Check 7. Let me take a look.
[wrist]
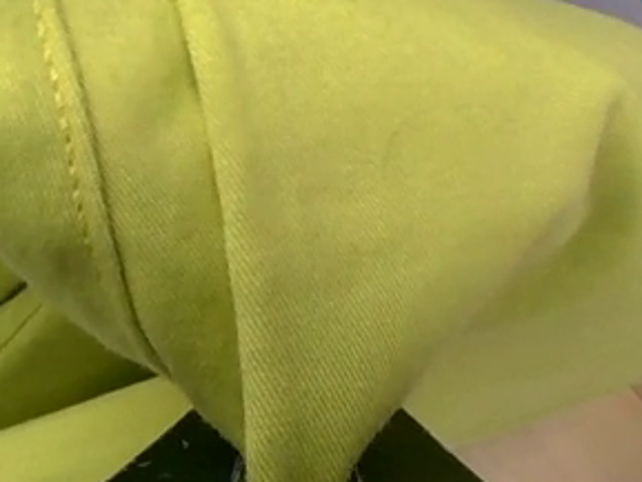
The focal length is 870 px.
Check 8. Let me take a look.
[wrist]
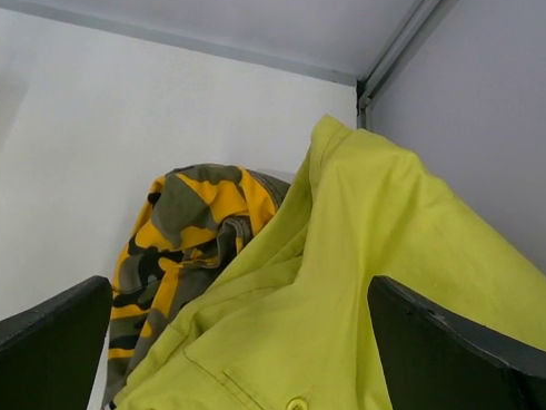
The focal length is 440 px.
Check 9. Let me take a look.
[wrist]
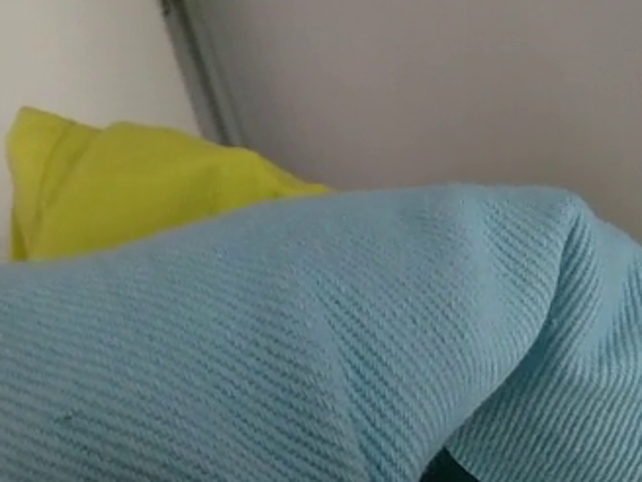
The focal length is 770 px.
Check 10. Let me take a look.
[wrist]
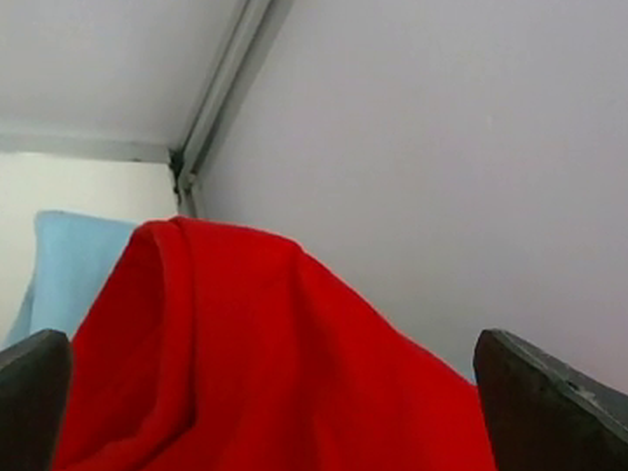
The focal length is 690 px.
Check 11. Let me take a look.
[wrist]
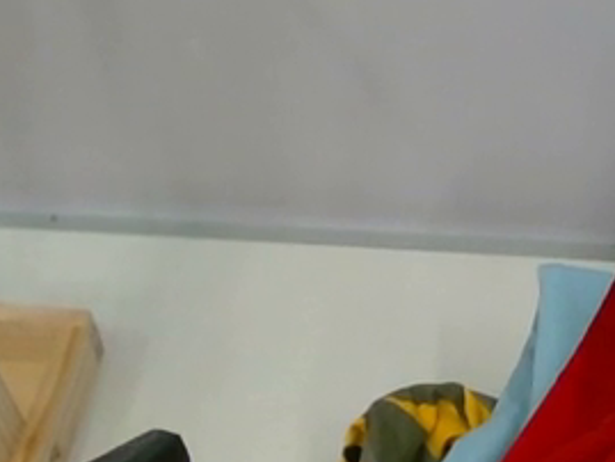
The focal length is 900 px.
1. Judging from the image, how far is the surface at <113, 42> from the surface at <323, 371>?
~29.1 centimeters
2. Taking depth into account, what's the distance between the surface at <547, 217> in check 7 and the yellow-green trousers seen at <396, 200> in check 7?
~2.6 centimeters
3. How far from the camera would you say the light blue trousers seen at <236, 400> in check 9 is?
~8.1 centimeters
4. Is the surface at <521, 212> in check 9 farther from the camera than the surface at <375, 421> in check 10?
no
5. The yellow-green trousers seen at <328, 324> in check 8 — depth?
~28.9 centimeters
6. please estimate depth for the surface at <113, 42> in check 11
~71.6 centimeters
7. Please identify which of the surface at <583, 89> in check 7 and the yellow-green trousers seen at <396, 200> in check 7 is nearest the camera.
the yellow-green trousers seen at <396, 200> in check 7
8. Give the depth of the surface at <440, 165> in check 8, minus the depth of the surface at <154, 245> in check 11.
-30.7 centimeters
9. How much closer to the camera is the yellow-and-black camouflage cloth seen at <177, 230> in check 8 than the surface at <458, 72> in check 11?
37.9 centimeters
